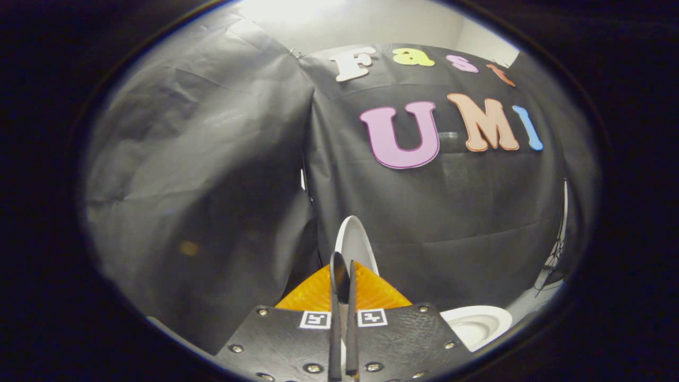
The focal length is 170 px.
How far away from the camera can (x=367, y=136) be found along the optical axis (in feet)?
2.306

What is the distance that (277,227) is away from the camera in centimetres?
46.2

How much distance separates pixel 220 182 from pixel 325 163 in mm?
392

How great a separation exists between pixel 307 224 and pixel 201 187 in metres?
0.364

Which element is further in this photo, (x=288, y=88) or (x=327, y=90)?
(x=327, y=90)

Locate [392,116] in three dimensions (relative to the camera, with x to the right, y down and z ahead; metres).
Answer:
(0.214, -0.406, 0.663)

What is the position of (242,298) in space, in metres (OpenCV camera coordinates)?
(-0.234, 0.265, 0.283)

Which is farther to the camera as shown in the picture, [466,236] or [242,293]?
[466,236]

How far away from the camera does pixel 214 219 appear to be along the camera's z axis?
29.0 cm

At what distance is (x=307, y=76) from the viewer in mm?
745

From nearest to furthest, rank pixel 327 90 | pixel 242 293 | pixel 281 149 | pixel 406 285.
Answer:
pixel 242 293, pixel 281 149, pixel 406 285, pixel 327 90

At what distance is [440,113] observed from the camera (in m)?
0.591

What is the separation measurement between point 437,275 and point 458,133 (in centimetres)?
69.2

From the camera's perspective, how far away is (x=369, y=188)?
0.699m

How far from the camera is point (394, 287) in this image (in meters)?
0.644

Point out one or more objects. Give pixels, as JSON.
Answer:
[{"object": "open white toilet bowl", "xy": [477, 324]}, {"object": "pale wall", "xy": [361, 21]}, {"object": "white toilet lid", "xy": [354, 241]}, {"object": "thin wire stand", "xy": [552, 266]}]

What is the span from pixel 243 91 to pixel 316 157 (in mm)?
403

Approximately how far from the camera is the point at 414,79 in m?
0.617
